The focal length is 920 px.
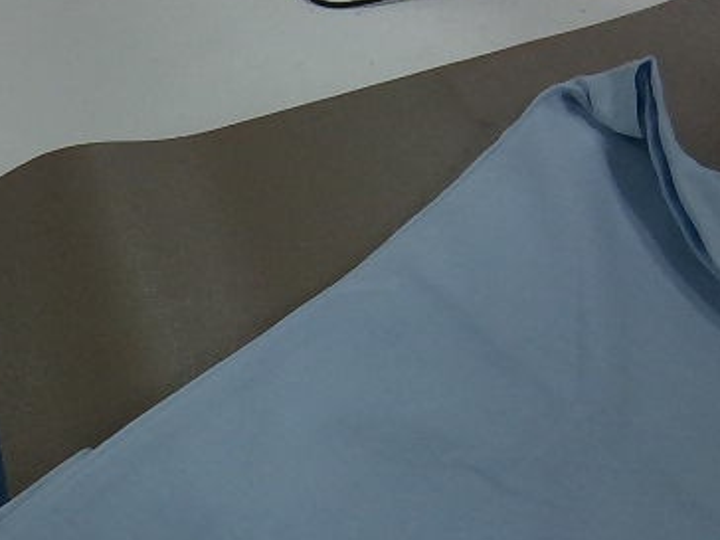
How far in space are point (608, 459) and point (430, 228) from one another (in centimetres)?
9.8

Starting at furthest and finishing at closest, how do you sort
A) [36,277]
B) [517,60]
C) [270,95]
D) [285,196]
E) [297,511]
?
[270,95], [517,60], [285,196], [36,277], [297,511]

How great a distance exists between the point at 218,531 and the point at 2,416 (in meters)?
0.08

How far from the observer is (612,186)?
33.9 centimetres

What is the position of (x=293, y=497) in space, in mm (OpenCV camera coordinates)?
(-20, 68, 271)

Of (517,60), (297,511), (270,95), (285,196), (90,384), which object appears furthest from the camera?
(270,95)

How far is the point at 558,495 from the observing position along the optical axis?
275 mm

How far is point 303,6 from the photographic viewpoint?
55.6 centimetres

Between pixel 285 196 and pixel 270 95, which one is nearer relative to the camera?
pixel 285 196

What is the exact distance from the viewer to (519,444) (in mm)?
284

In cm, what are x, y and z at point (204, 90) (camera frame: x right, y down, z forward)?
(-8.7, -10.1, 51.7)

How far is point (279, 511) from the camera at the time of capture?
0.27 m

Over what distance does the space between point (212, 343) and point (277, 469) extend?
0.166 feet

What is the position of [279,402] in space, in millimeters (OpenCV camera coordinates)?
(-25, 42, 288)

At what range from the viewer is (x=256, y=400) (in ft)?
0.95

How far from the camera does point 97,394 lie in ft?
0.94

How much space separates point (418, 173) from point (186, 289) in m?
0.10

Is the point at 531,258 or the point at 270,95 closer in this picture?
the point at 531,258

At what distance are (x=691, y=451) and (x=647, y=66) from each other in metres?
0.14

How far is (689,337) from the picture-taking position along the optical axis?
1.011 ft

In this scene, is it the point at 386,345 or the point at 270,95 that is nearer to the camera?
the point at 386,345

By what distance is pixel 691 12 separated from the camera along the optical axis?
0.39 m

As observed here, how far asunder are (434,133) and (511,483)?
0.14 metres
